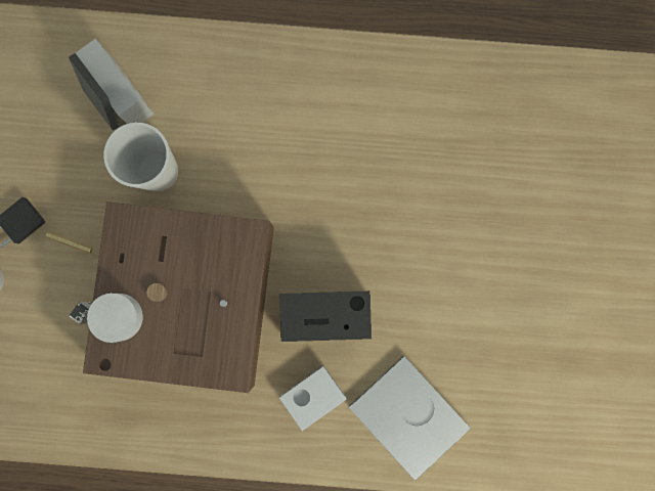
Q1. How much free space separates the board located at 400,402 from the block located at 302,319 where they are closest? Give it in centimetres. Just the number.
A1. 4.5

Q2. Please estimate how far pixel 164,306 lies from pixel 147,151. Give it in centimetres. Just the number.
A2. 19.5

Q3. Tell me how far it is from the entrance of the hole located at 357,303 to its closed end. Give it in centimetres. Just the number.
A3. 1.9

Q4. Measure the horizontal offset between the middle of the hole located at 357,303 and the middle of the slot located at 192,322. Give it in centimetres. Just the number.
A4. 18.1

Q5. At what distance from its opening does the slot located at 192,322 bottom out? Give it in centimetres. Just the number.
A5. 0.4

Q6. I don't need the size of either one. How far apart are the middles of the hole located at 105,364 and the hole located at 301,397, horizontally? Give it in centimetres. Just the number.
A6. 21.6

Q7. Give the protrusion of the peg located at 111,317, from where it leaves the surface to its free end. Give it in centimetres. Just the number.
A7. 2.9

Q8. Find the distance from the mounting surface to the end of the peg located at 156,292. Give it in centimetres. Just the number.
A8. 1.0

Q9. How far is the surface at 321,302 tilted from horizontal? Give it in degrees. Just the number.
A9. 0

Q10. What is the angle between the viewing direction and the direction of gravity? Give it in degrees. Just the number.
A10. 4

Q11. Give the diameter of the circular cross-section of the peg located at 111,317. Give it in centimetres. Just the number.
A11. 5.2

